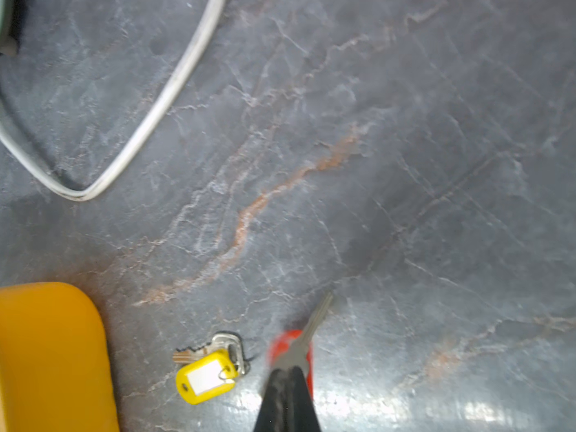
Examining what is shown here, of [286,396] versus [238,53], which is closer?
[286,396]

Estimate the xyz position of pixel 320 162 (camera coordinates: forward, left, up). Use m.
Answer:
(0.137, -0.016, 0.025)

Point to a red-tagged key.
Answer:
(298, 348)

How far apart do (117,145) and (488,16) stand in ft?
0.693

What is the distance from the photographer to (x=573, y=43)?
0.103 m

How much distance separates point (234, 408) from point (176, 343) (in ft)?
0.168

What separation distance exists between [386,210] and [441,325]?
0.174 feet

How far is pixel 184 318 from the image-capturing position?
170 mm

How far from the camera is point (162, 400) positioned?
17.9 centimetres

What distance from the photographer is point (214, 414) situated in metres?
0.165

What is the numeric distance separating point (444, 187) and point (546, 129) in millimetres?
39

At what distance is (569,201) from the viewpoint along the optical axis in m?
0.104

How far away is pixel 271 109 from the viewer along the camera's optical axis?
14.5 centimetres

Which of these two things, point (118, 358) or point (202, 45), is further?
point (118, 358)

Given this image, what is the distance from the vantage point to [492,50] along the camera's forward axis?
0.111m

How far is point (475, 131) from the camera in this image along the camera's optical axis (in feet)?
0.374

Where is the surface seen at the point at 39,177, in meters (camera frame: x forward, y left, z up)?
(0.201, 0.182, 0.026)

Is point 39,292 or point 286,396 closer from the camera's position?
point 286,396
